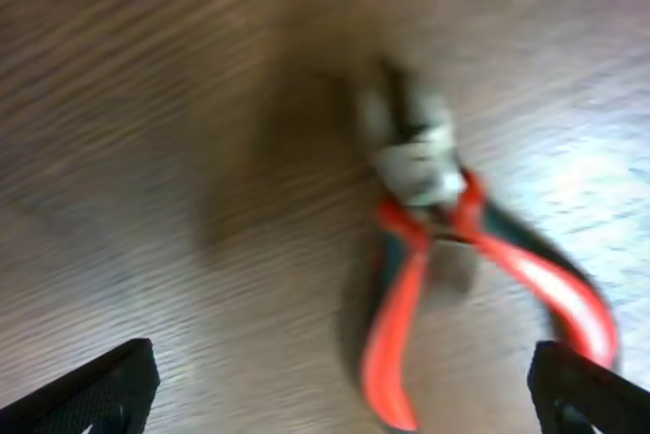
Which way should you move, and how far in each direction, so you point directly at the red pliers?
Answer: Right: 1.3 inches and up: 1.2 inches
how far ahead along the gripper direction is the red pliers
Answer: 0.4 inches
